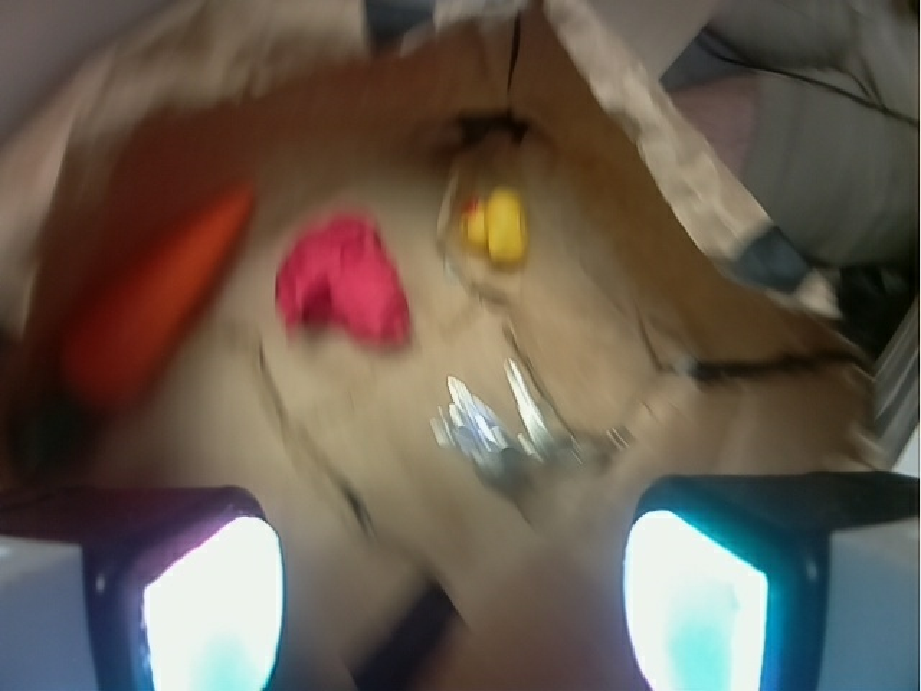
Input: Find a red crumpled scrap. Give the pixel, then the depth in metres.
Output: x=343, y=281, 0.177 metres
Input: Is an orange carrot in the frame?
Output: Yes.
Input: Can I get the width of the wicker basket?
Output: I can't see the wicker basket here.
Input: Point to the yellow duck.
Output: x=492, y=226
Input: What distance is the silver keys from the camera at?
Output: 0.217 metres.
